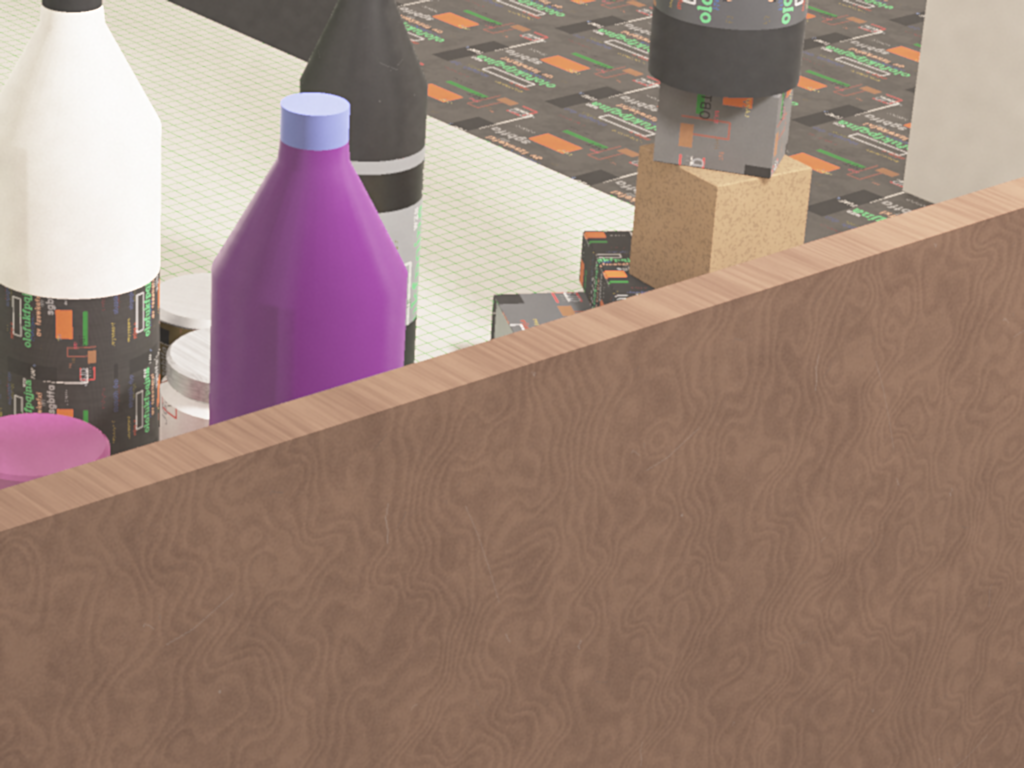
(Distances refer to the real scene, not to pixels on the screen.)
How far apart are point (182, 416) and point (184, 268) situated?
487mm

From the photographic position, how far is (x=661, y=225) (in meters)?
1.593

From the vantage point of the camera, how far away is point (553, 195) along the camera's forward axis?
1.981m

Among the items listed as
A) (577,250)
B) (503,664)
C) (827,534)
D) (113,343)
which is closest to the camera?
(503,664)

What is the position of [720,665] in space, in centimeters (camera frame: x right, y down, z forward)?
(7.2, 9.7, 93.6)

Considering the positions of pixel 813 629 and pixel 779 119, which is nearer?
pixel 813 629

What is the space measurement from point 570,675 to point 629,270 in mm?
766

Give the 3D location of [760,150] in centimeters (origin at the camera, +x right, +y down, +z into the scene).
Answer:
(14.2, -13.3, 155.0)

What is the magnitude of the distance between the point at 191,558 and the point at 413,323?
2.988ft

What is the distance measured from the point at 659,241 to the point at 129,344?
0.357 meters

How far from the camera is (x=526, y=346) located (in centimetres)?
82.6

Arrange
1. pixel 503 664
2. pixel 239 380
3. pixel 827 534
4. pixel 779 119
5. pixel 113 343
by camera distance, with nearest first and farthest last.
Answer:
pixel 503 664
pixel 827 534
pixel 239 380
pixel 113 343
pixel 779 119

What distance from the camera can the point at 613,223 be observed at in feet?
6.356

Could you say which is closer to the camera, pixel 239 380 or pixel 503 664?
pixel 503 664

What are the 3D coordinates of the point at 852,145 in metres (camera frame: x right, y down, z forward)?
(0.575, -0.403, 4.582)

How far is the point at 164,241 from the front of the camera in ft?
6.088

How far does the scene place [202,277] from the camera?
151.4 centimetres

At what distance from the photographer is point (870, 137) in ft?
15.173

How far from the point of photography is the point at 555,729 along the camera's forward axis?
0.886m

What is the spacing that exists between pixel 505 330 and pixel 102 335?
1.135 ft

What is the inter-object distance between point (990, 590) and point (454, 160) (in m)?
1.051

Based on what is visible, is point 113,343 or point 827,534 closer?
point 827,534

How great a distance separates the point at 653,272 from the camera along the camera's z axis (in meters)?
1.608
